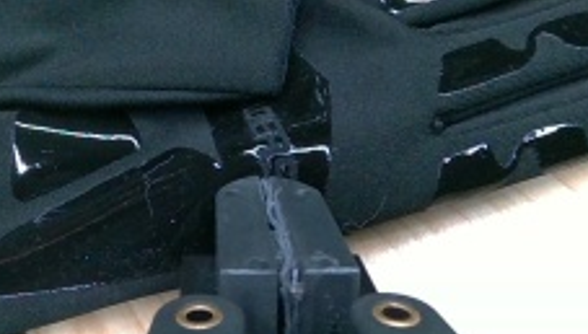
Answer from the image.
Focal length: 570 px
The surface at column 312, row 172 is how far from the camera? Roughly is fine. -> roughly 13 cm
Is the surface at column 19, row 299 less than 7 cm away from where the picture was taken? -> no
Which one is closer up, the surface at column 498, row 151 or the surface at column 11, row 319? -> the surface at column 11, row 319
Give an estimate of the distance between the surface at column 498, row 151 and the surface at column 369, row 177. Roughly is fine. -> roughly 3 cm
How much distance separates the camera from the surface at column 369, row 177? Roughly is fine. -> roughly 14 cm
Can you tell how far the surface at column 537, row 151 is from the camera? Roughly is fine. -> roughly 15 cm
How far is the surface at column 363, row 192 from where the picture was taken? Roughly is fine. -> roughly 14 cm
